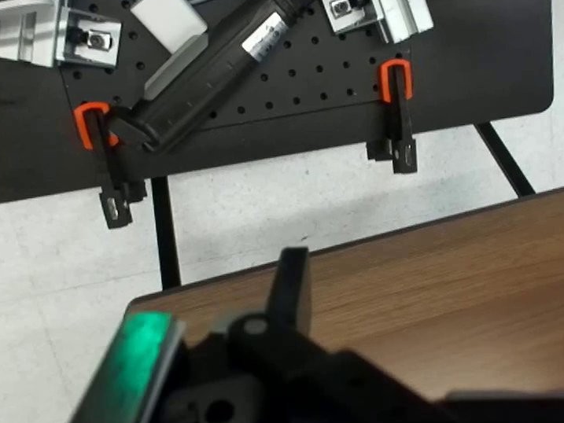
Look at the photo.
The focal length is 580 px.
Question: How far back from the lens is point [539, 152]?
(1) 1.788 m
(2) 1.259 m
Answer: (2) 1.259 m

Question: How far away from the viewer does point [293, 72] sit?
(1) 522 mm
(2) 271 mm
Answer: (1) 522 mm

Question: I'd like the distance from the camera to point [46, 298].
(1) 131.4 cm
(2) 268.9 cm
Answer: (1) 131.4 cm

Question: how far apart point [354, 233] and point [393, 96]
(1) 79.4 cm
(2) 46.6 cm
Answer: (1) 79.4 cm

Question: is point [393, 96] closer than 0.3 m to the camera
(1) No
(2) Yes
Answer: (1) No

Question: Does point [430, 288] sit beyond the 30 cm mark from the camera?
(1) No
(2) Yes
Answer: (2) Yes

